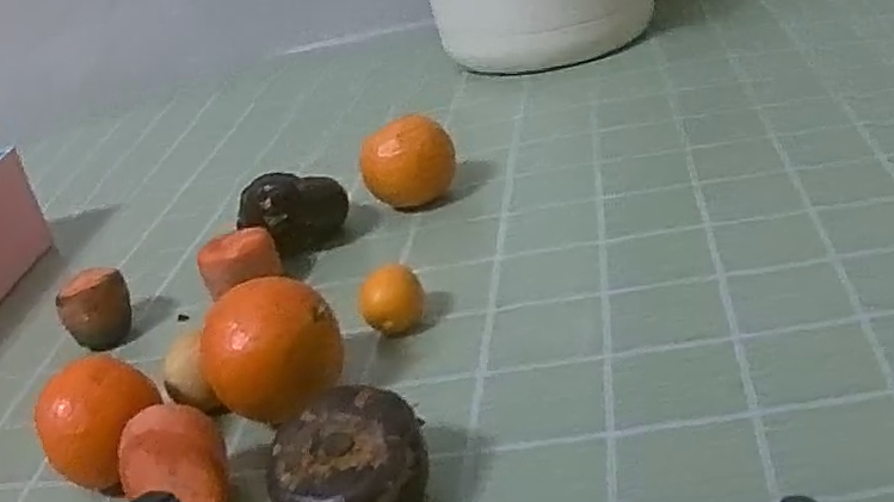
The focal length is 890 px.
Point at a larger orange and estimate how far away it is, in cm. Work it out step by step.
Location: (273, 340)
Edges: (212, 389), (328, 302)
Apparent size = √((328 - 212)² + (389 - 302)²) = 145 px
True size ≈ 4.0 cm
Distance from the camera = focal length · true size / apparent size = 890 · 4.0 / 145 = 24.6 cm
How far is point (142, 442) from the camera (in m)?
0.22
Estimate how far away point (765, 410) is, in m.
0.21
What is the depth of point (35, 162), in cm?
58.7
